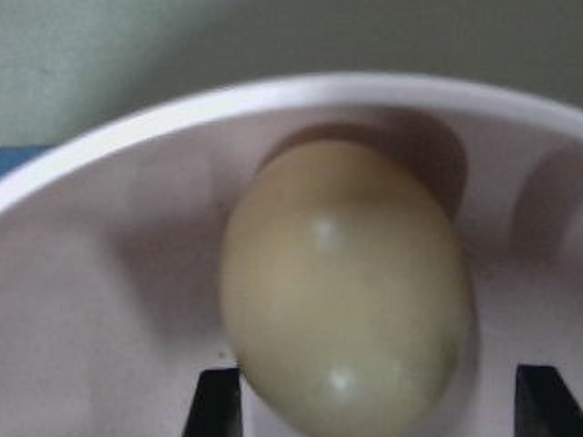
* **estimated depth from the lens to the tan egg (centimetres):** 14
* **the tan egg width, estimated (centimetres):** 5
